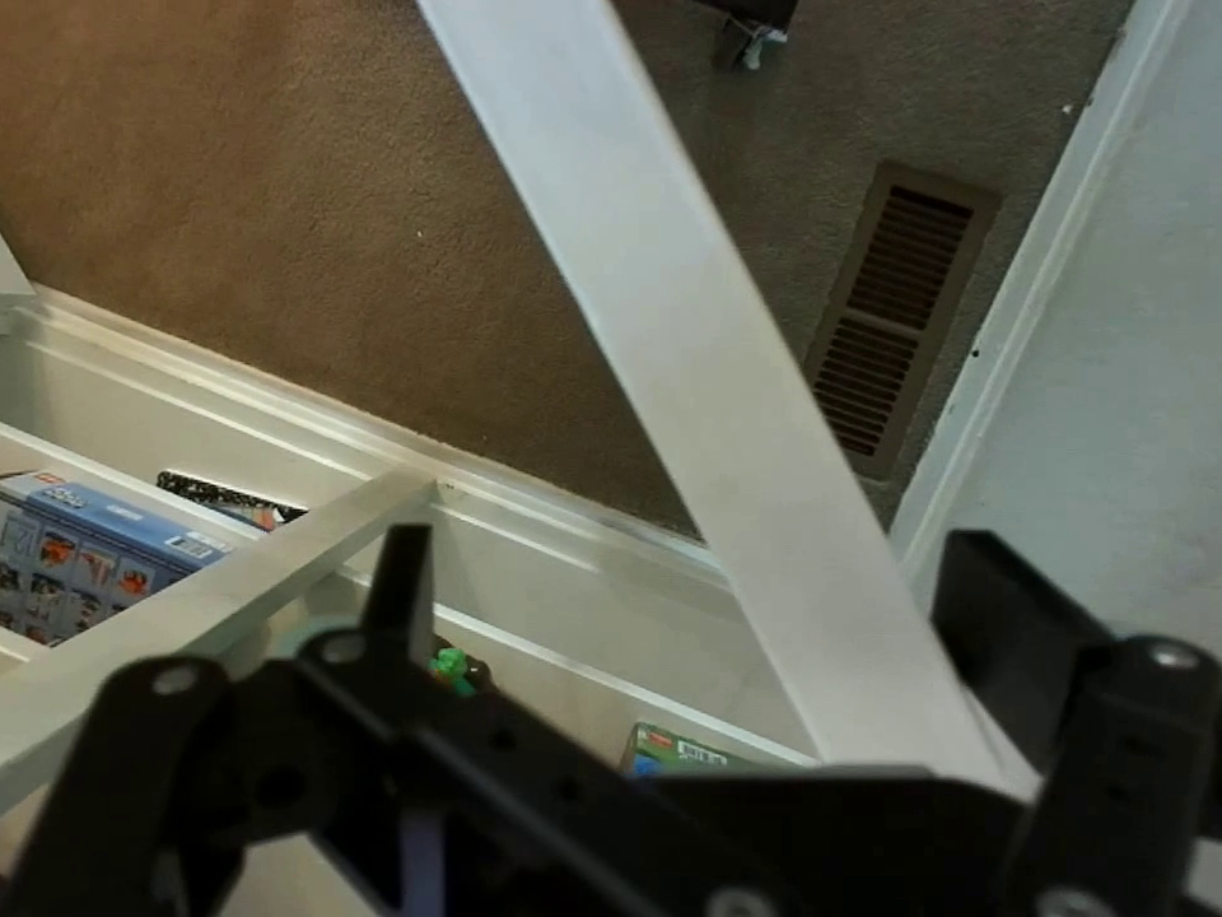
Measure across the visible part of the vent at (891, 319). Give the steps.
True size ≈ 13.5 cm
Endpoints: (831, 296), (942, 340)
Size in pixels = √((942 - 831)² + (340 - 296)²) = 119 px
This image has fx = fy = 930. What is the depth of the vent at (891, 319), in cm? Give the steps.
Distance = focal length × true size / size in pixels = 930 × 13.5 / 119 = 105.5 cm
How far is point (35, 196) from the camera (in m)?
1.205
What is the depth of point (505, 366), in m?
1.140
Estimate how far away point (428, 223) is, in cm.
112.8
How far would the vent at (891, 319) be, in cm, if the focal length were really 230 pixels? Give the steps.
Distance = focal length × true size / size in pixels = 230 × 13.5 / 119 = 26.1 cm
